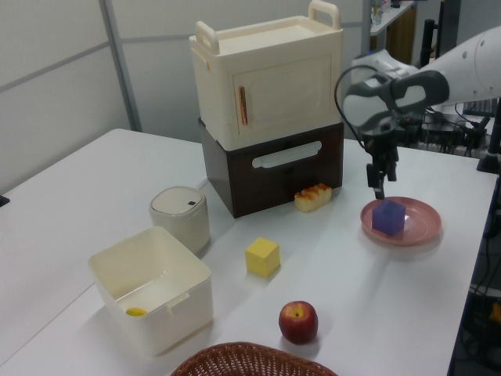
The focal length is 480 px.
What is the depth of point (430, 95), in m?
0.807
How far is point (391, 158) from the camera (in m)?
1.158
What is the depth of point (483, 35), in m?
0.741
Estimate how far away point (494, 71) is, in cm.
71.5
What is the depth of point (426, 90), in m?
0.810
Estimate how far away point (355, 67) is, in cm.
104.2
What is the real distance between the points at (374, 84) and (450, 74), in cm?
18.0
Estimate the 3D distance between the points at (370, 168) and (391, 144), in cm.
7.5
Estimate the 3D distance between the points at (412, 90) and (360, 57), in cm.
23.0
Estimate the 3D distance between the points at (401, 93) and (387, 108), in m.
0.047
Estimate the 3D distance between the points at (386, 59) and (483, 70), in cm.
29.9
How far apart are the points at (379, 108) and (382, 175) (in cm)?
26.5
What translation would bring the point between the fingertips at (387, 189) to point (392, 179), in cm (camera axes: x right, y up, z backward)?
2.2, 2.4, -2.8
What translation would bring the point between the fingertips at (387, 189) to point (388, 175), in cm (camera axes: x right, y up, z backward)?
1.2, 3.4, -2.8
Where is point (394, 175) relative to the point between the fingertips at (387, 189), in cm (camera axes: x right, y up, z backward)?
2.3, 3.6, -1.9
